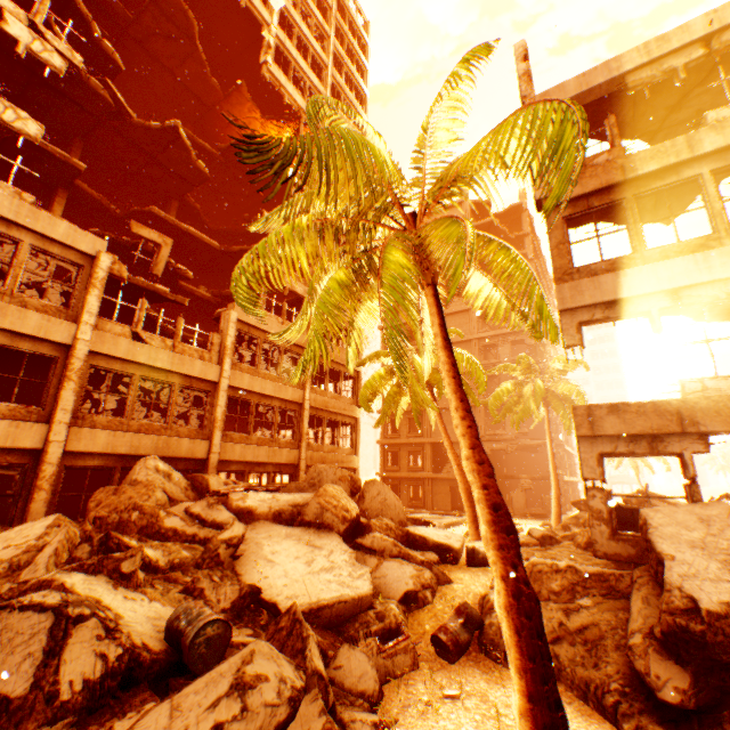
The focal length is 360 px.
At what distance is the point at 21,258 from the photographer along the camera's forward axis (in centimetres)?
1017

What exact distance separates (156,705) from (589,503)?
310 inches

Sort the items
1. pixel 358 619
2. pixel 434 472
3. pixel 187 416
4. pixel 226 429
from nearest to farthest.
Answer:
pixel 358 619, pixel 187 416, pixel 226 429, pixel 434 472

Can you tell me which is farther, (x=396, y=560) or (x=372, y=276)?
(x=396, y=560)

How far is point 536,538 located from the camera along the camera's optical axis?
1251 cm

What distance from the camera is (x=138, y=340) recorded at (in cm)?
1353

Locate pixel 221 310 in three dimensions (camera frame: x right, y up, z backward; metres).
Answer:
(-6.44, 2.44, -16.42)

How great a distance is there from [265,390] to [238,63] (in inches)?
846

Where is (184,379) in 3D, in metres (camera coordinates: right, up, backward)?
(-6.78, -0.53, -13.69)

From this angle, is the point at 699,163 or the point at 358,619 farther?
the point at 699,163

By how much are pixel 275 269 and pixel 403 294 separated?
7.91 ft

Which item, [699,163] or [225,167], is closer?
[699,163]

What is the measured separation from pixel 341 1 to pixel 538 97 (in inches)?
1151

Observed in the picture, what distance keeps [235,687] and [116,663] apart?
6.08 ft

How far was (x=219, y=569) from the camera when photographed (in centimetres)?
721

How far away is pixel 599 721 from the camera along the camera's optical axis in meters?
4.44

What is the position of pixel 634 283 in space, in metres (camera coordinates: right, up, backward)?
(5.99, 1.81, -8.10)

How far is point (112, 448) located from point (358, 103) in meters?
30.8

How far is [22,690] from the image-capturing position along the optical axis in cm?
336

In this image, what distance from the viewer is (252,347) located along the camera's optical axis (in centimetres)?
2014

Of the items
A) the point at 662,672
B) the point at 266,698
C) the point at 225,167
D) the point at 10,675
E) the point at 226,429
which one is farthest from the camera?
the point at 226,429

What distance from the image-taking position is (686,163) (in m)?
8.27

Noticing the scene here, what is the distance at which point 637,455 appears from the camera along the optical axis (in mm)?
7434
